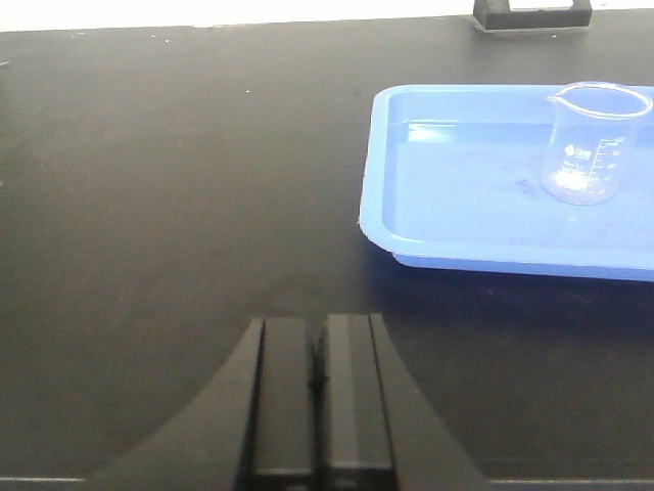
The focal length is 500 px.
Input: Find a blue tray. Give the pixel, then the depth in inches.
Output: x=460, y=226, 14.1 inches
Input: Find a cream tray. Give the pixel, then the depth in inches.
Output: Not found
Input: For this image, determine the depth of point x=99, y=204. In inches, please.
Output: 16.0 inches
